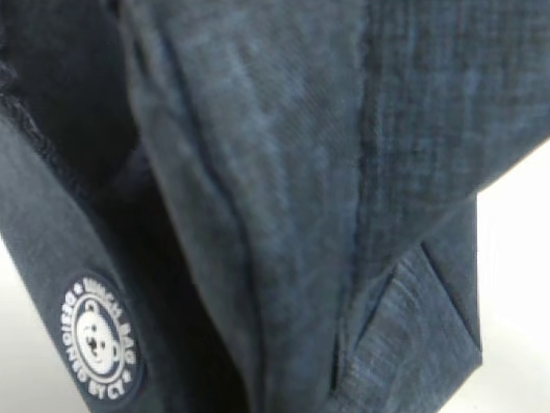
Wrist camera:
Measure the point at (518, 353) to the point at (485, 224), straight line. (Unit: millimeters) No need to be exact. Tell me briefly. Answer: About 62 mm, straight-line.
Please tell me the depth of the point at (498, 190) as seen from the camera. (Unit: millimeters) No need to be exact. Answer in a sentence. Answer: Its depth is about 270 mm.
If I'm looking through this camera, how far away is the point at (7, 312) in millimeters? No need to be exact. Tell me briefly. Answer: Somewhere near 224 mm.
The point at (518, 353) is how far from the camera in millimeters? No need to be exact. Tell me briefly. Answer: Approximately 241 mm.
Camera distance of the point at (49, 380) in millimeters? No need to be exact. Tell me briefly. Answer: Around 218 mm.
What's the 3D distance the point at (494, 299) to the point at (49, 380) in millimeters? No need to be exact. Tell me briefly. Answer: ~204 mm
Checking: how far is the point at (527, 185) from my camera right now in millimeters? No need to be exact. Tell me briefly. Answer: Estimated at 273 mm.
